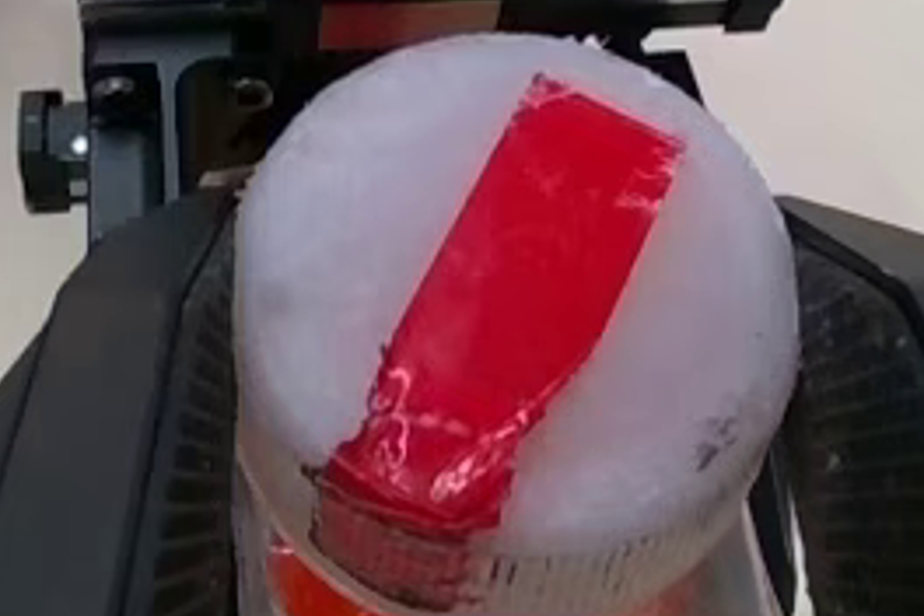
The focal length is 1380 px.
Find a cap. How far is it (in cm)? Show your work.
Position in the image: (509, 320)
Opposite edges: (236, 337), (796, 337)
Span in the image = 796 - 236 = 560 px
True span ~ 3.4 cm
Distance from the camera = focal length * true span / span in the image = 1380 * 3.4 / 560 = 8.4 cm
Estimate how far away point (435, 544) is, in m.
0.08
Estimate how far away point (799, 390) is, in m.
0.09
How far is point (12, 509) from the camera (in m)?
0.07
